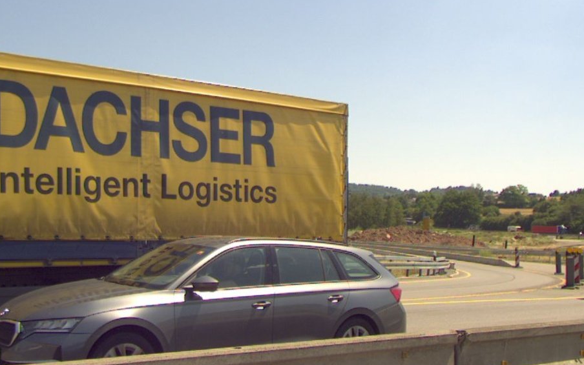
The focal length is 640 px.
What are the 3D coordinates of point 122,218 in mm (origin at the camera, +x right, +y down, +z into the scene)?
(-2327, 468, 8518)

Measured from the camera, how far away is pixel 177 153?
9093mm

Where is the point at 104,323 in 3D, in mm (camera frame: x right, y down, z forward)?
(-1611, 1160, 5249)

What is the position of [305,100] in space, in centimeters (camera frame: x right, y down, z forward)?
(19, -128, 1064)

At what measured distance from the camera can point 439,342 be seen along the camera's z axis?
20.7 ft

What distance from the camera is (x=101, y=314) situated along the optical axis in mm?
5312

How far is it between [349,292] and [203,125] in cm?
375

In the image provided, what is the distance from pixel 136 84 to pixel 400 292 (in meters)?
4.48

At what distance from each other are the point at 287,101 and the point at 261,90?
19.9 inches

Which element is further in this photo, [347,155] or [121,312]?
[347,155]

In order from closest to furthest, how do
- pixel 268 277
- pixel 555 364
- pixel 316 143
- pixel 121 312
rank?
pixel 121 312
pixel 268 277
pixel 555 364
pixel 316 143

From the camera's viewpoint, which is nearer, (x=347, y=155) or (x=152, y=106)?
(x=152, y=106)

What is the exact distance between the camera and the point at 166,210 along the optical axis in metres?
8.95

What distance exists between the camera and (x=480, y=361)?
21.9ft

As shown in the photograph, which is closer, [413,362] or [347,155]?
[413,362]

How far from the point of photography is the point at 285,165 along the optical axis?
10328mm

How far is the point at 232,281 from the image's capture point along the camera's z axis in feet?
19.3

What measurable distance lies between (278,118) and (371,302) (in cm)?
414

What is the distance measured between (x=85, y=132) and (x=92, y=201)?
35.0 inches

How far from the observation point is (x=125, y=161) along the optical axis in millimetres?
8573

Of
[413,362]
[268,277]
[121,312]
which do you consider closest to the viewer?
[121,312]

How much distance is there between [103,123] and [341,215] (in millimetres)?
4416

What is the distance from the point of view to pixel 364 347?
5665 mm
